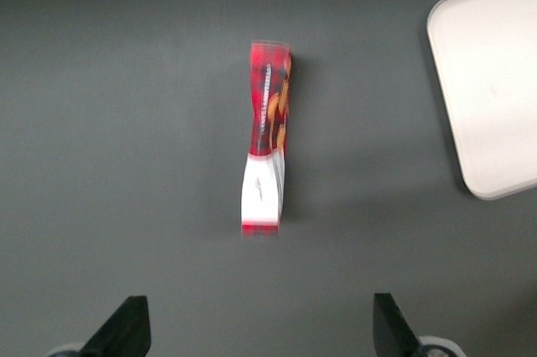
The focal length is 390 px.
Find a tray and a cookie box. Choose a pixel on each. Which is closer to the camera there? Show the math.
Tray: pixel (527, 79), depth ≈ 50.9 cm
Cookie box: pixel (267, 139), depth ≈ 42.9 cm
Comparison: 42.9 < 50.9
Closer: cookie box
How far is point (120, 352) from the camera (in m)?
0.123
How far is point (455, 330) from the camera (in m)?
0.581
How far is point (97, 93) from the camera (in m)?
0.508
